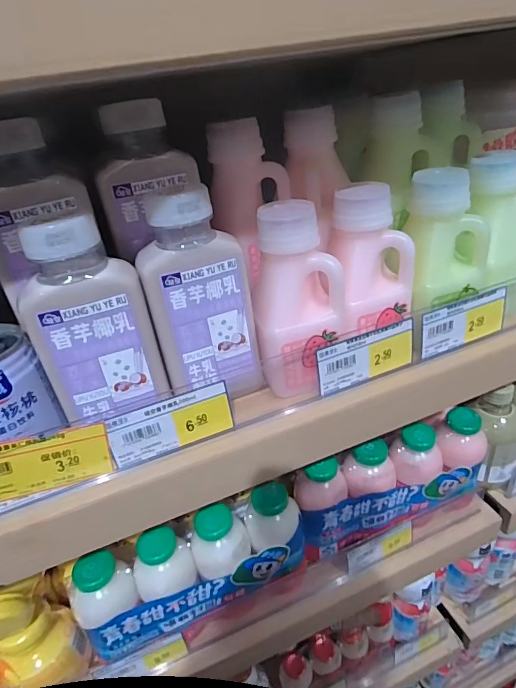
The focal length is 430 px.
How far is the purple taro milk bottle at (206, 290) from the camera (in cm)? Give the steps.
Opposite edges: (168, 189), (231, 398)
True span ≈ 15.0 cm
Span in the image = √((231 - 168)² + (398 - 189)²) = 218 px
Depth = focal length × true span / span in the image = 430 × 15.0 / 218 = 29.6 cm
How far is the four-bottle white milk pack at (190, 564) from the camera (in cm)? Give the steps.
Opposite edges: (77, 621), (300, 512)
True span ≈ 22.2 cm
Span in the image = √((300 - 77)² + (621 - 512)²) = 248 px
Depth = focal length × true span / span in the image = 430 × 22.2 / 248 = 38.5 cm
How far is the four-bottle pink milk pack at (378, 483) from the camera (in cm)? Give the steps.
Opposite edges: (301, 517), (487, 442)
True span ≈ 20.9 cm
Span in the image = √((487 - 301)² + (517 - 442)²) = 201 px
Depth = focal length × true span / span in the image = 430 × 20.9 / 201 = 44.7 cm
